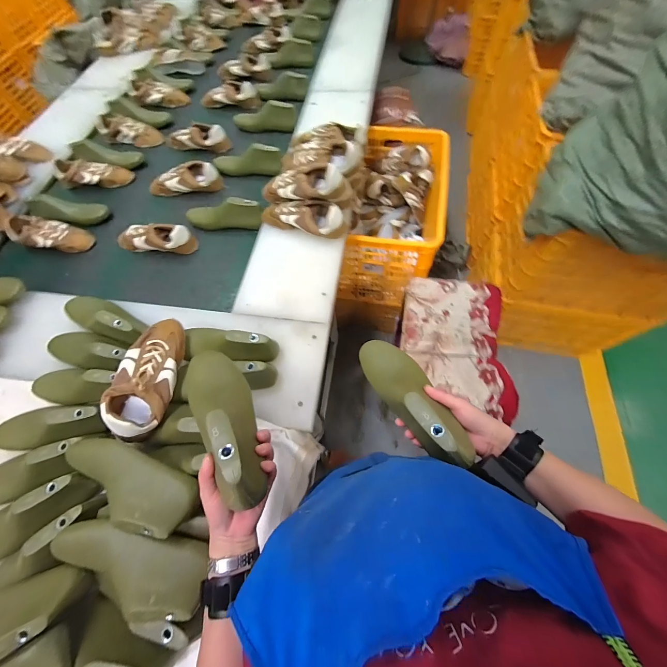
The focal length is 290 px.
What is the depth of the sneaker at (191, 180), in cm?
97.0
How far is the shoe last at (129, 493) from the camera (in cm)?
48.6
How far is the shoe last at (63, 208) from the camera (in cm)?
93.8
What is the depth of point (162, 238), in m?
0.818
